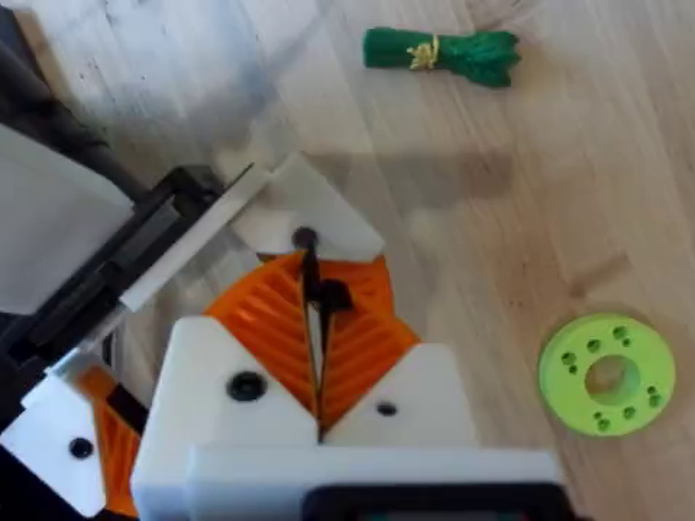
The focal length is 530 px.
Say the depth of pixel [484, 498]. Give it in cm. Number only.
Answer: 10.3
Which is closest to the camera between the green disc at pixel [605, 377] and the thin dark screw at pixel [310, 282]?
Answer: thin dark screw
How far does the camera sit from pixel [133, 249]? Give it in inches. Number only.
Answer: 7.3
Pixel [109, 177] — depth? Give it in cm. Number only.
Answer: 19.9
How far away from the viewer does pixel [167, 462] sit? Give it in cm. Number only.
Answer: 11.7
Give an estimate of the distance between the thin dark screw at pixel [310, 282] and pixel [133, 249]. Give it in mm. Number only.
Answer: 65
